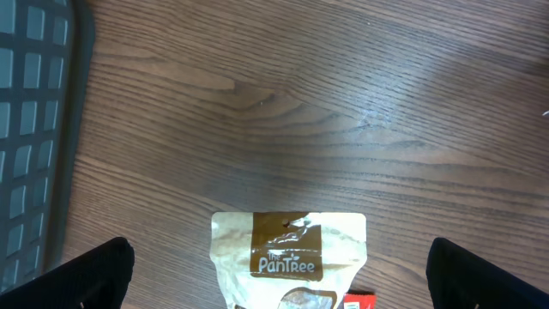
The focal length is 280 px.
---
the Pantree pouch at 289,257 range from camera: 271 millimeters
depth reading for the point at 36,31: 200 millimeters
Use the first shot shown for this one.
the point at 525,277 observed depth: 274 millimeters
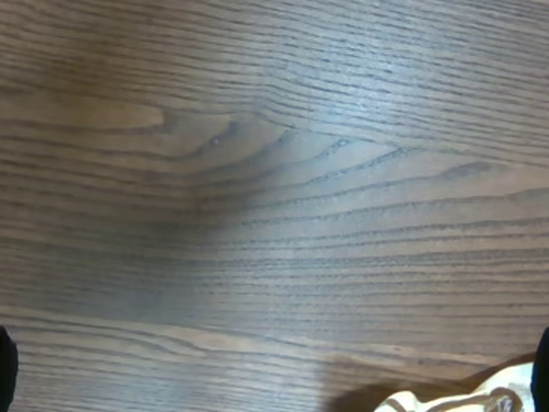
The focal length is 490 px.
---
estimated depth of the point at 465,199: 286 millimeters
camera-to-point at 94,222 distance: 268 millimeters
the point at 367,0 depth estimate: 256 millimeters
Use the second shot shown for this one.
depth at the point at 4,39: 243 millimeters
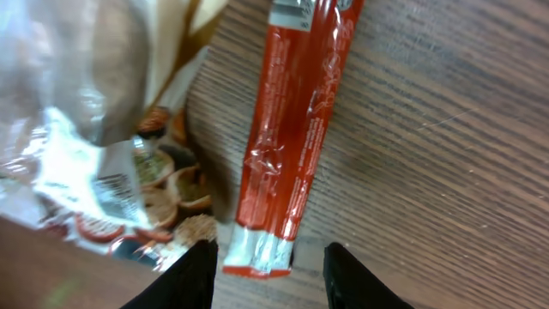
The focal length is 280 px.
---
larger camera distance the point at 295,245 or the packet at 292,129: the point at 295,245
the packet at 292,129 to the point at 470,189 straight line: 77 millimeters
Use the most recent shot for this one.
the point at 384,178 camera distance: 116 millimeters
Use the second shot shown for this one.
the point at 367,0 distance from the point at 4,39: 190 millimeters
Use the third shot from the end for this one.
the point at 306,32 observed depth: 253 millimeters
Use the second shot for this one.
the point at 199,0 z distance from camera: 248 millimeters
